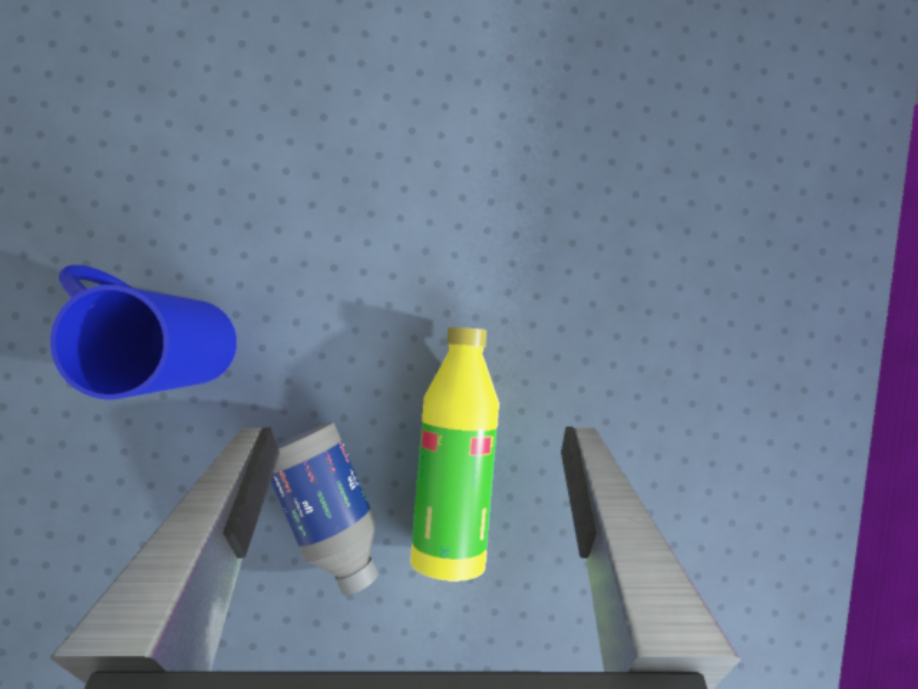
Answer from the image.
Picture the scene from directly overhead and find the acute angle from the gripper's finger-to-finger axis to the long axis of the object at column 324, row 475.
67°.
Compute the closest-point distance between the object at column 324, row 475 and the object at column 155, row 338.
7.1 cm.
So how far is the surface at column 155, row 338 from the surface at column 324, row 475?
18.1 cm.
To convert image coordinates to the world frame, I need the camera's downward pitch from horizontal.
87°.
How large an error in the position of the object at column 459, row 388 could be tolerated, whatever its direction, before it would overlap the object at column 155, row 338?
15.6 cm.
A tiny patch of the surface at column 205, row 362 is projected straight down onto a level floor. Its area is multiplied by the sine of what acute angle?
0°.
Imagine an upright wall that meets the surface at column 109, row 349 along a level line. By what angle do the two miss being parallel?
0°.
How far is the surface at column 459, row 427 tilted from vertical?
87°.
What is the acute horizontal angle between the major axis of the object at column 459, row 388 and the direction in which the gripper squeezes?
85°.
